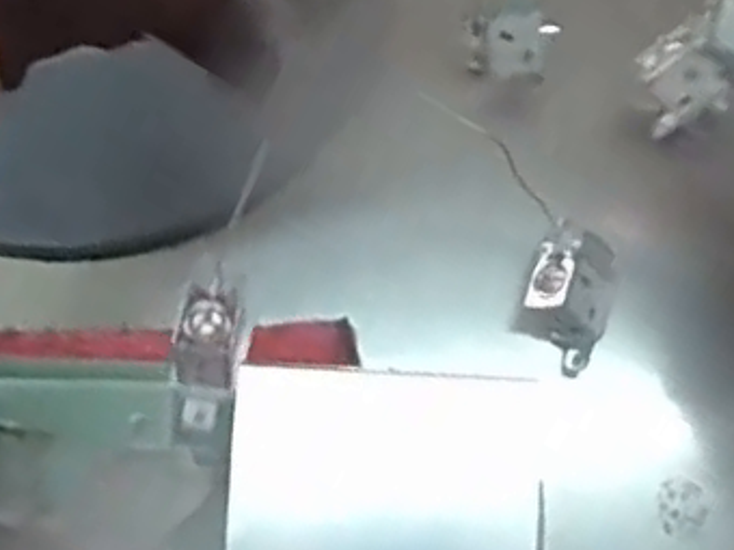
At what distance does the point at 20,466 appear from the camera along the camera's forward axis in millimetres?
527

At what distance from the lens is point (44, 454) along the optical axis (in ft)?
1.73

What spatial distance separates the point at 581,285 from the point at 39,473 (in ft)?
0.84

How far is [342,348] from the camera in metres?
0.57

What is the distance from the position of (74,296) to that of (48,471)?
0.27m

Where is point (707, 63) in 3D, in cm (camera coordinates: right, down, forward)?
(15.8, -9.8, 55.4)

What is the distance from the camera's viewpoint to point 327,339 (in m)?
0.57

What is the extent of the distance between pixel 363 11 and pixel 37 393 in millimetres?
252

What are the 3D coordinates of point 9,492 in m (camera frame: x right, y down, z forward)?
(-0.156, 0.096, 0.528)

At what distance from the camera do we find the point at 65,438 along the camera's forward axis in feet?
1.73

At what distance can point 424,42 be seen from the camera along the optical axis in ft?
2.05

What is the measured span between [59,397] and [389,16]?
0.838 feet

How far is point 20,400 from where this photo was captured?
526mm

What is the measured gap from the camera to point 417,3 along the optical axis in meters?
0.62

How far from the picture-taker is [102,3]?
1.298ft

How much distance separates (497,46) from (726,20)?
0.454 feet

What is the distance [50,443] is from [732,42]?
0.33m

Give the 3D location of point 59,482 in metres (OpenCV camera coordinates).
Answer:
(-0.135, 0.091, 0.528)
